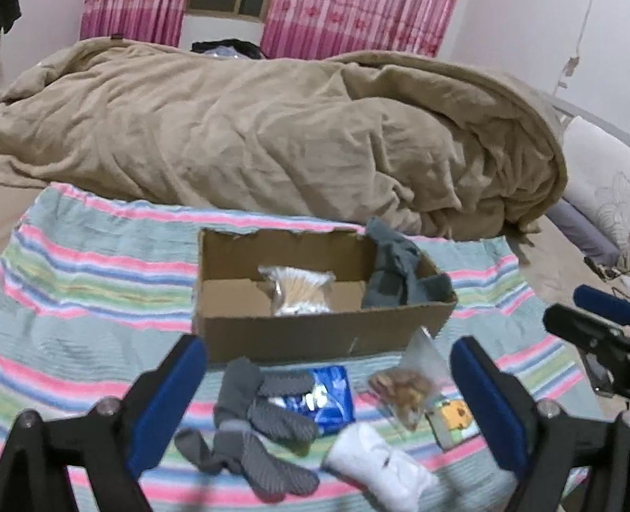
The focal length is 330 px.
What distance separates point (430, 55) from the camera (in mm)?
2453

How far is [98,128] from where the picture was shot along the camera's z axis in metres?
0.413

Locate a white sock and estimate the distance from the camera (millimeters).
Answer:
[384,466], 204 millimeters

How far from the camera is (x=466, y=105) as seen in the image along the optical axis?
1.557 feet

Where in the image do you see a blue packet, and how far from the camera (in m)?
[328, 395], 0.260 m

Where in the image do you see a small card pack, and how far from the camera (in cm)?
[456, 416], 25.9 cm

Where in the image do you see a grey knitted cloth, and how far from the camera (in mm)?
(400,274), 354 mm

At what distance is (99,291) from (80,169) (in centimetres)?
24.2

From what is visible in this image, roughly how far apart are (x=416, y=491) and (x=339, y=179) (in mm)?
409

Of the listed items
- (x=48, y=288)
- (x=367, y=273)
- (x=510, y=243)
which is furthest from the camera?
(x=510, y=243)

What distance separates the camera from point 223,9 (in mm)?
2073

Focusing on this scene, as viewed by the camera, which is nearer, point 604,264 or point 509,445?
point 509,445

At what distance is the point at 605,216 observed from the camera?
90.7 cm

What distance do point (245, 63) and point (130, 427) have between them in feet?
2.508

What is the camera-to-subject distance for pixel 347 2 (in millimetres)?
2070

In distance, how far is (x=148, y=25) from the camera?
185.0cm

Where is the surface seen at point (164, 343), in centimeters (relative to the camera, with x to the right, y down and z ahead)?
(-14.4, 8.3, 28.1)

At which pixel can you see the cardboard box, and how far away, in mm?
(322, 333), 280 mm

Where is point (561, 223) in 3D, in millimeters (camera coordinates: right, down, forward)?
(991, -129, 1040)

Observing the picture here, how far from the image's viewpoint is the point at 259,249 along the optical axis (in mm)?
355

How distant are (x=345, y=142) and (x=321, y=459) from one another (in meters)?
0.415

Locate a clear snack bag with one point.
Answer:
(406, 390)

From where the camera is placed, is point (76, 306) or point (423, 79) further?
point (423, 79)
